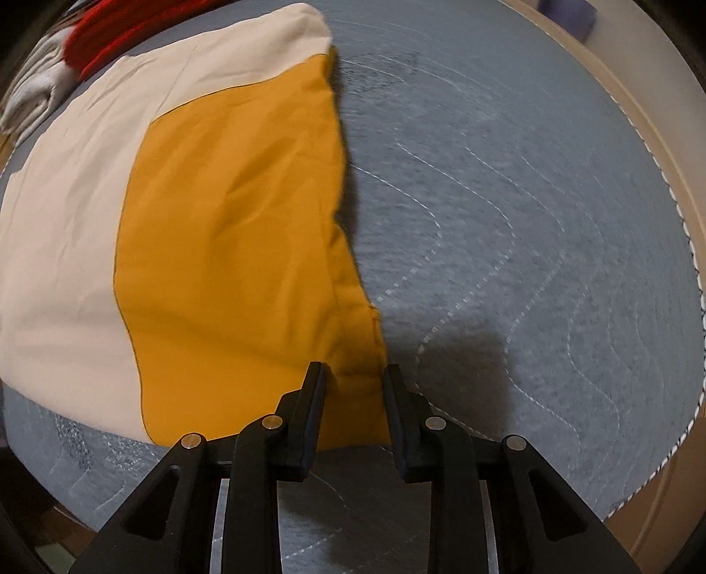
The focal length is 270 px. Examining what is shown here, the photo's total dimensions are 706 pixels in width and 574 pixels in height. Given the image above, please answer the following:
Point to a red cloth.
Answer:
[122,30]

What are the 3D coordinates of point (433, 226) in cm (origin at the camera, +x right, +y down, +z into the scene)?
(4.5, -4.2, 14.6)

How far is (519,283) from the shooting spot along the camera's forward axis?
0.138 metres

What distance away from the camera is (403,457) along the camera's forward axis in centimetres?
6.8

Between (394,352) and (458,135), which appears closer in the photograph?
(394,352)

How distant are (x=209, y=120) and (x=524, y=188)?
23.9 centimetres

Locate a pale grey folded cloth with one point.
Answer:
(30,97)

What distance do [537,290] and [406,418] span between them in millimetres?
118

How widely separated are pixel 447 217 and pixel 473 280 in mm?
40

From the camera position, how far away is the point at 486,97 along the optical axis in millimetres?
179

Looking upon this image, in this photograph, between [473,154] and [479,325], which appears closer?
[479,325]

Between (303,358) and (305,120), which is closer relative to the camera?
(303,358)

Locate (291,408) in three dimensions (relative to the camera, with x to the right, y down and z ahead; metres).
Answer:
(-0.022, 0.037, 0.086)

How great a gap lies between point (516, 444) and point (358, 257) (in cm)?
11.3

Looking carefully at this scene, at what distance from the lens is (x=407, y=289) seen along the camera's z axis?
138mm

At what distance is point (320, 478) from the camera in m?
0.118

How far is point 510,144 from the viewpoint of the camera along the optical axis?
0.539 ft

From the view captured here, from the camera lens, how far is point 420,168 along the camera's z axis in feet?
0.511

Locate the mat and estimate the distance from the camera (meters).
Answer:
(530, 220), 0.148 meters

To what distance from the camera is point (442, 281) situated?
0.139 m
